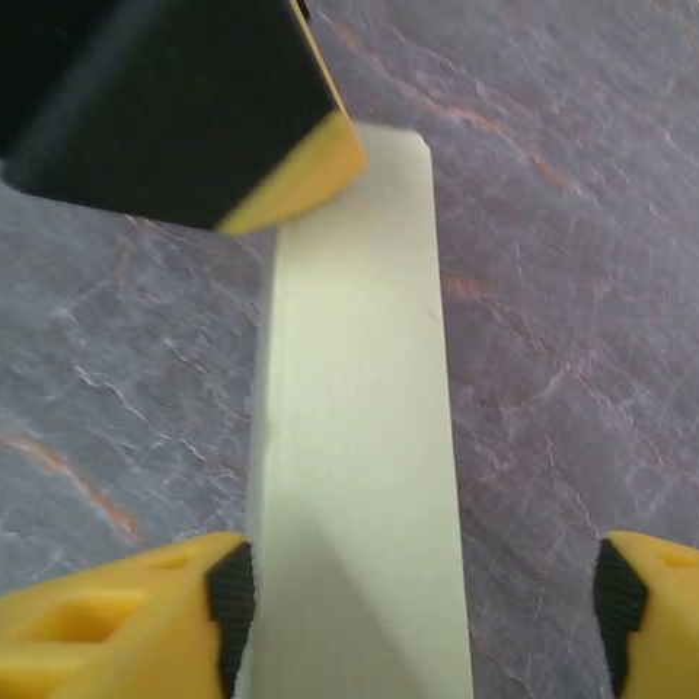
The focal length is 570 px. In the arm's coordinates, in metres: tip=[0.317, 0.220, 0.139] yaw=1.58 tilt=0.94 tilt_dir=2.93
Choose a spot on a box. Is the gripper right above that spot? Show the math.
Box: at (351, 437)
Spot straight below the gripper: (392, 570)
Offset right in the picture ≈ -0.010 m
Offset up in the picture ≈ 0.026 m
Picture right, in the arm's axes = (cos(yaw), sin(yaw)) = (cos(1.58), sin(1.58)) = (-0.009, 1.000)
Picture up, in the arm's axes = (-sin(yaw), cos(yaw)) = (-1.000, -0.009)
Move = offset right × picture right + offset up × picture up = -0.010 × (-0.009, 1.000) + 0.026 × (-1.000, -0.009) = (-0.026, -0.010) m
New position = tip + move = (0.317, 0.220) + (-0.026, -0.010) = (0.291, 0.210) m
Distance to move = √((-0.026)² + (-0.010)²) = 0.028 m
Lined up (within 0.02 m)? 0.028 ≥ 0.02, so no
